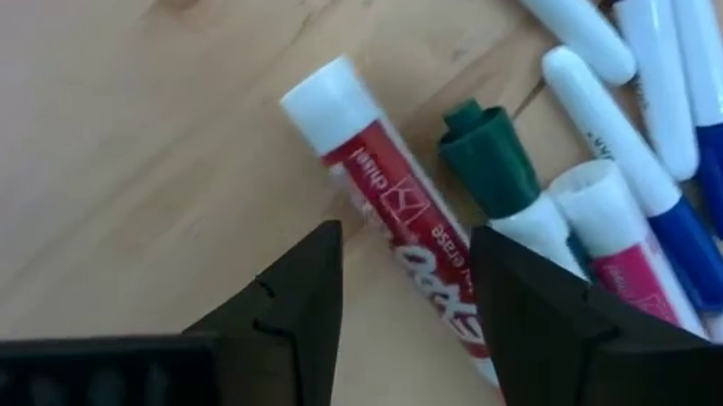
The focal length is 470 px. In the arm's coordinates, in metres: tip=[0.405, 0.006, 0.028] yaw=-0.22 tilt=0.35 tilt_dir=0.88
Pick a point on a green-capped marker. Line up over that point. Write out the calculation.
Green-capped marker: pixel (490, 160)
Spot straight below the gripper: (413, 245)
Error right in the image ≈ 0.015 m
Error up in the image ≈ 0.020 m
Image right, in the arm's axes = (cos(yaw), sin(yaw)) = (cos(-0.22), sin(-0.22)) = (0.976, -0.218)
Image up, in the arm's axes = (-sin(yaw), cos(yaw)) = (0.218, 0.976)
Move = error right × image right + error up × image up = 0.015 × (0.976, -0.218) + 0.020 × (0.218, 0.976) = (0.019, 0.016) m
Goal = tip + move = (0.405, 0.006) + (0.019, 0.016) = (0.424, 0.022) m
Distance to move = √(0.019² + 0.016²) = 0.025 m
Lined up before the move (within 0.02 m)? 0.025 ≥ 0.02, so no
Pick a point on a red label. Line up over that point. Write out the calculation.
Red label: pixel (380, 174)
Spot straight below the gripper: (413, 245)
Error right in the image ≈ -0.010 m
Error up in the image ≈ 0.017 m
Image right, in the arm's axes = (cos(yaw), sin(yaw)) = (cos(-0.22), sin(-0.22)) = (0.976, -0.218)
Image up, in the arm's axes = (-sin(yaw), cos(yaw)) = (0.218, 0.976)
Move = error right × image right + error up × image up = -0.010 × (0.976, -0.218) + 0.017 × (0.218, 0.976) = (-0.006, 0.019) m
Goal = tip + move = (0.405, 0.006) + (-0.006, 0.019) = (0.399, 0.025) m
Distance to move = √((-0.006)² + 0.019²) = 0.01992 m
Lined up before the move (within 0.02 m)? 0.01992 < 0.02, so yes
